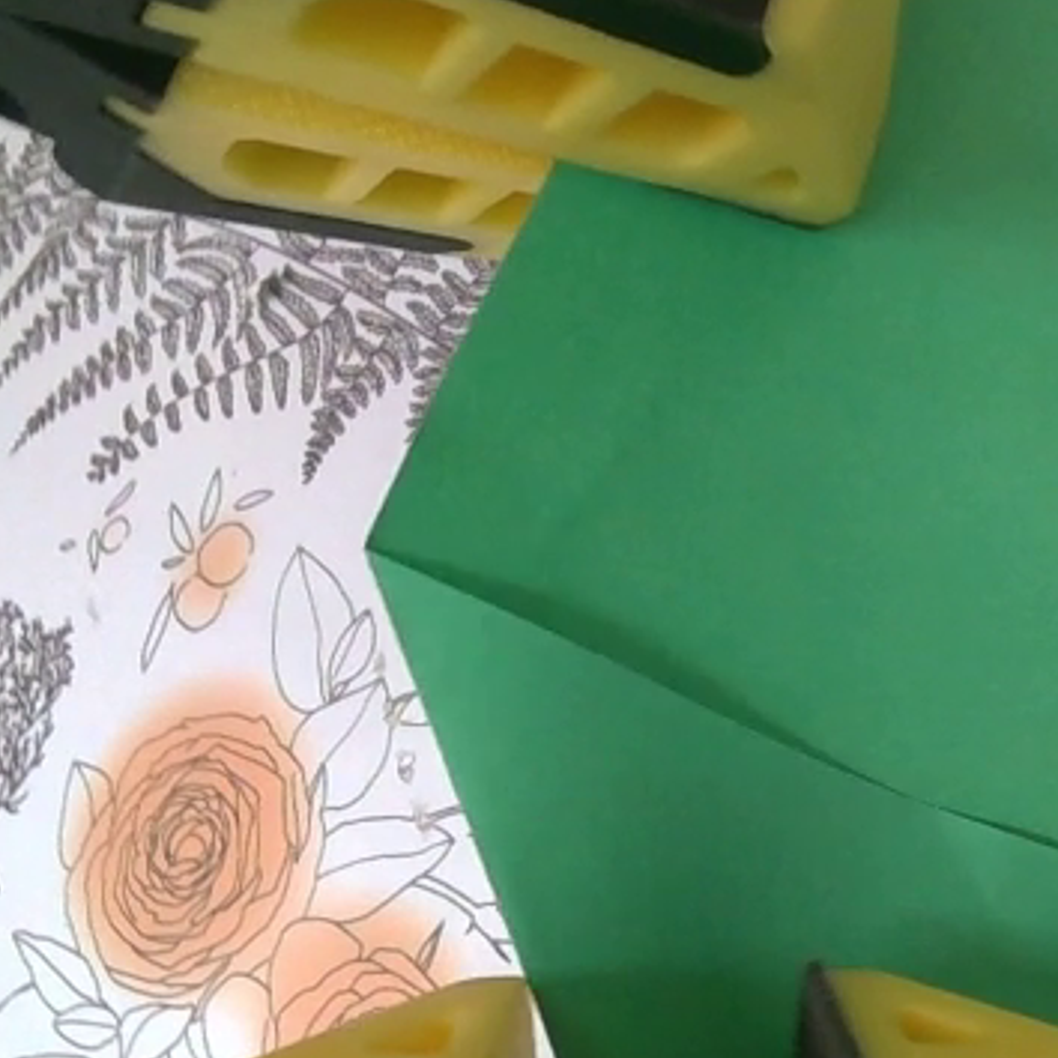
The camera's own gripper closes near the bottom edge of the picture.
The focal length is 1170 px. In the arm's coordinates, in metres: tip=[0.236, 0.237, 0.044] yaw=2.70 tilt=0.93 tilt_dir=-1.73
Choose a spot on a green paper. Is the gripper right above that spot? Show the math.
Green paper: pixel (793, 859)
Going straight down, the gripper lands at: (715, 1034)
Error right in the picture ≈ 0.007 m
Error up in the picture ≈ 0.015 m
Picture right, in the arm's axes = (cos(yaw), sin(yaw)) = (cos(2.70), sin(2.70)) = (-0.904, 0.427)
Picture up, in the arm's axes = (-sin(yaw), cos(yaw)) = (-0.427, -0.904)
Move = error right × picture right + error up × picture up = 0.007 × (-0.904, 0.427) + 0.015 × (-0.427, -0.904) = (-0.013, -0.011) m
Goal = tip + move = (0.236, 0.237) + (-0.013, -0.011) = (0.223, 0.226) m
Distance to move = √((-0.013)² + (-0.011)²) = 0.017 m
Lined up (within 0.02 m)? 0.017 < 0.02, so yes
